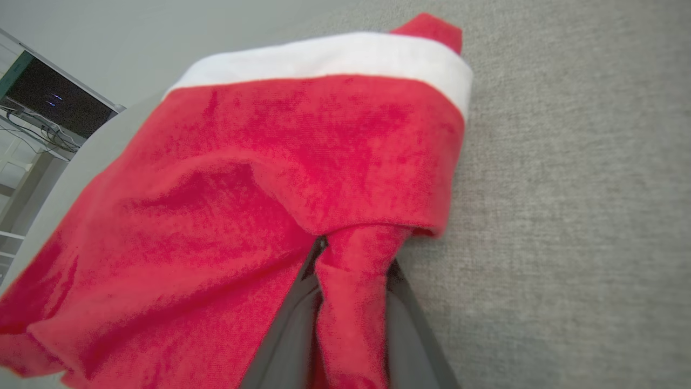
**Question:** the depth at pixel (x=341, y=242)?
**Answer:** 76 mm

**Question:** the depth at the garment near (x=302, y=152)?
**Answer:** 86 mm

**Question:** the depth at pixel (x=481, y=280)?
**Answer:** 83 mm

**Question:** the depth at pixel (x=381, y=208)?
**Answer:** 72 mm

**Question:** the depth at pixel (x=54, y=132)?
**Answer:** 1218 mm

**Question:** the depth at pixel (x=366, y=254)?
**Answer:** 73 mm

